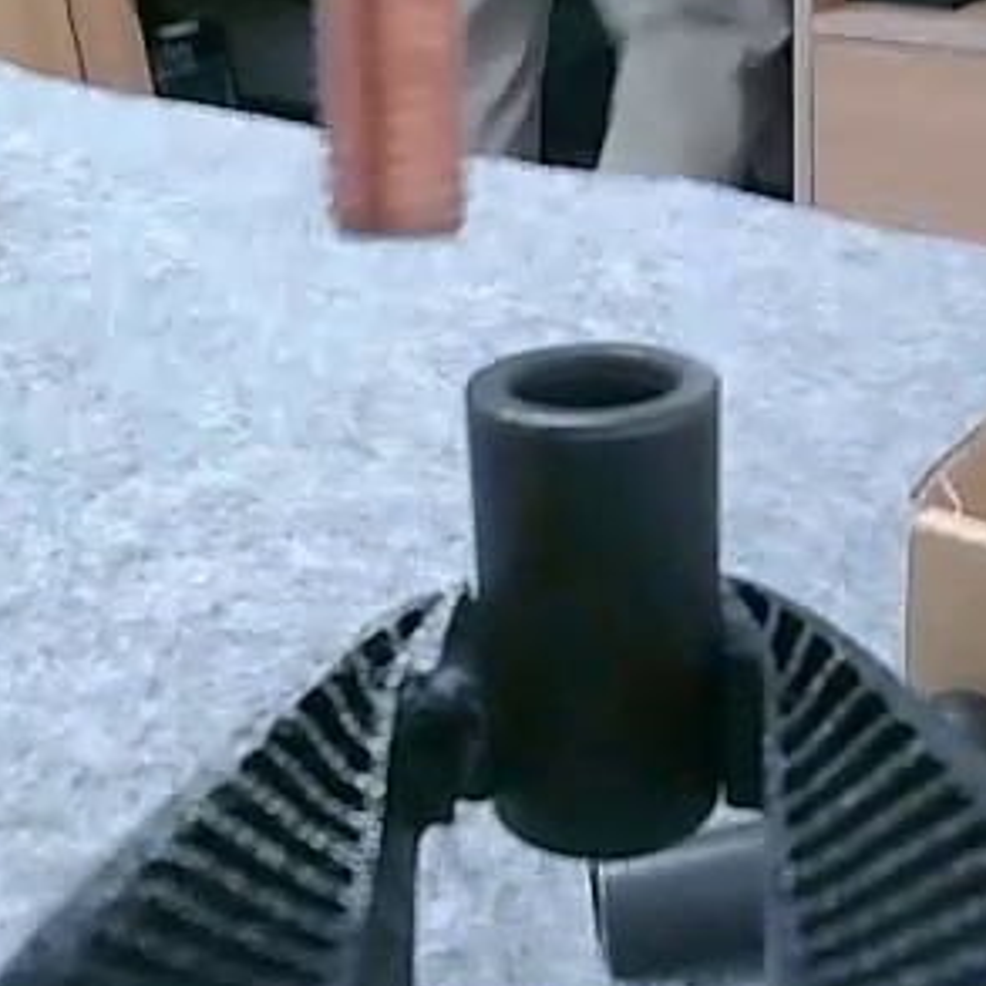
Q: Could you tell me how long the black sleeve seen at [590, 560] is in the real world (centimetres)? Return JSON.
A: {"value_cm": 4.1}
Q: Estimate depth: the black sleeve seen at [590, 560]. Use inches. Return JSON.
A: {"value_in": 4.5}
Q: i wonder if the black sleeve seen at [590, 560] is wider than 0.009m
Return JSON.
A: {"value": true}
